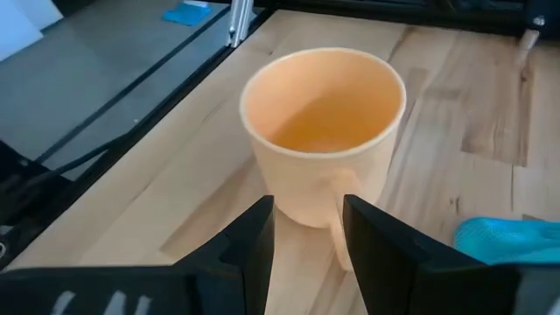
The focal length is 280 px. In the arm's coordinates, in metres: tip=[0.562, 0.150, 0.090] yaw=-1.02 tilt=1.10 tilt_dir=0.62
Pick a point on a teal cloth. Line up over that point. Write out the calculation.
Teal cloth: pixel (499, 241)
Where the gripper would land: (320, 282)
Error right in the image ~ 0.103 m
Error up in the image ~ 0.012 m
Image right, in the arm's axes = (cos(yaw), sin(yaw)) = (cos(-1.02), sin(-1.02)) = (0.523, -0.852)
Image up, in the arm's axes = (-sin(yaw), cos(yaw)) = (0.852, 0.523)
Move = error right * image right + error up * image up = 0.103 * (0.523, -0.852) + 0.012 * (0.852, 0.523) = (0.064, -0.081) m
New position = tip + move = (0.562, 0.150) + (0.064, -0.081) = (0.626, 0.069) m
Distance to move = sqrt(0.064**2 + (-0.081)**2) = 0.103 m
Lined up before moving (within 0.02 m)? 0.103 >= 0.02, so no
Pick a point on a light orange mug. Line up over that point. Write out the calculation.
Light orange mug: pixel (324, 99)
Where the gripper would land: (320, 282)
Error right in the image ~ 0.012 m
Error up in the image ~ 0.095 m
Image right, in the arm's axes = (cos(yaw), sin(yaw)) = (cos(-1.02), sin(-1.02)) = (0.523, -0.852)
Image up, in the arm's axes = (-sin(yaw), cos(yaw)) = (0.852, 0.523)
Move = error right * image right + error up * image up = 0.012 * (0.523, -0.852) + 0.095 * (0.852, 0.523) = (0.087, 0.039) m
New position = tip + move = (0.562, 0.150) + (0.087, 0.039) = (0.649, 0.189) m
Distance to move = sqrt(0.087**2 + 0.039**2) = 0.095 m
Lined up before moving (within 0.02 m)? 0.095 >= 0.02, so no
